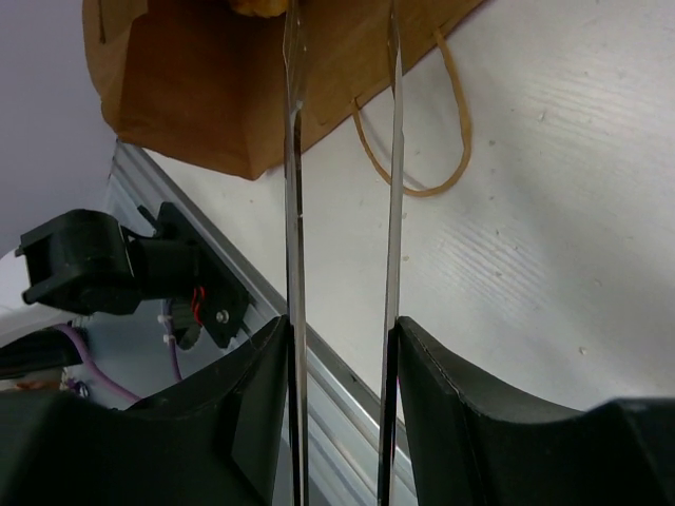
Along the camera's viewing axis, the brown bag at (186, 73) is 0.321 meters out.
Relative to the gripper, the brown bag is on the left.
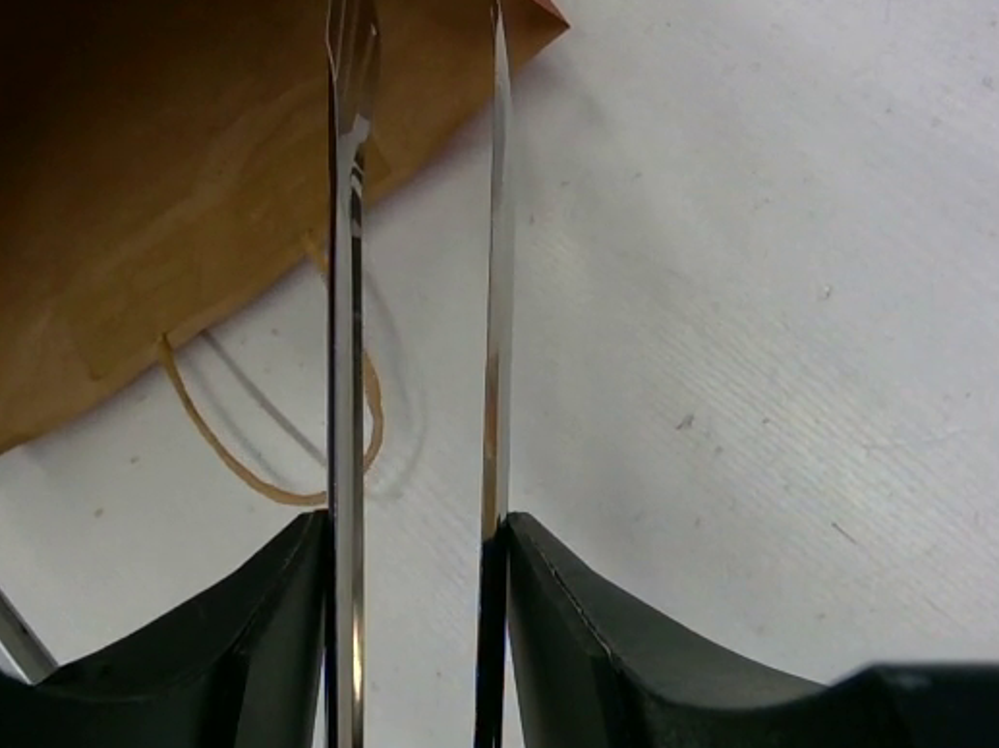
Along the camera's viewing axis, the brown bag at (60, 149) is 0.341 meters out.
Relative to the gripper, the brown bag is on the left.
